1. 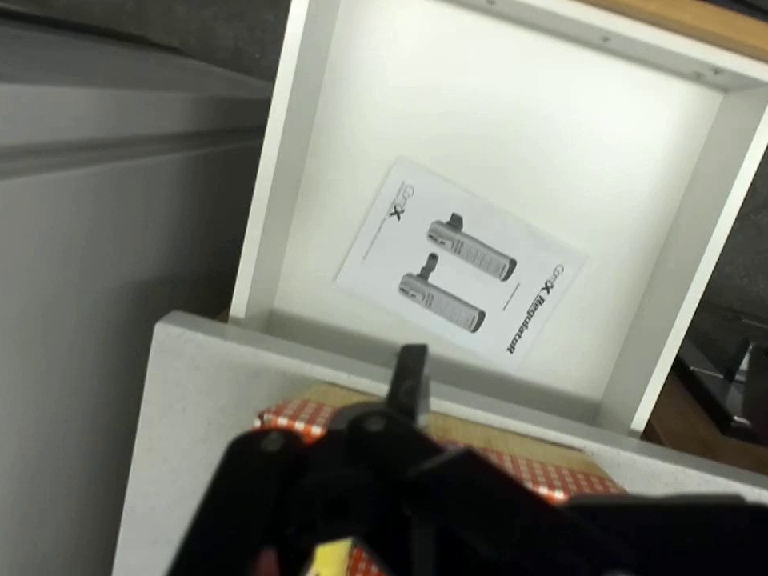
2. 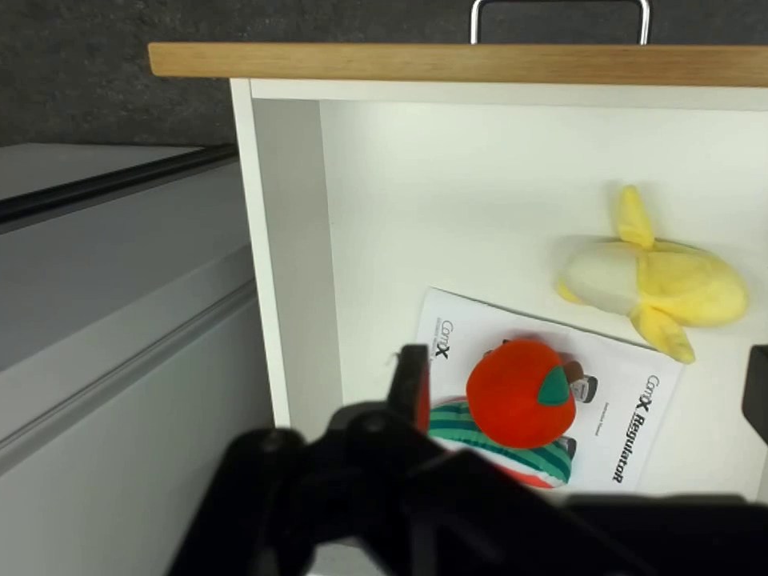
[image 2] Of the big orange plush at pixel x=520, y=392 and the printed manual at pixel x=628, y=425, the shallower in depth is the big orange plush.
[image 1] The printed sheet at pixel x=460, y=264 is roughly 0.148 m across.
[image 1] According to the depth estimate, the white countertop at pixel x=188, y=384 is 0.464 m from the camera.
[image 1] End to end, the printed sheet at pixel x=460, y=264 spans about 0.217 m.
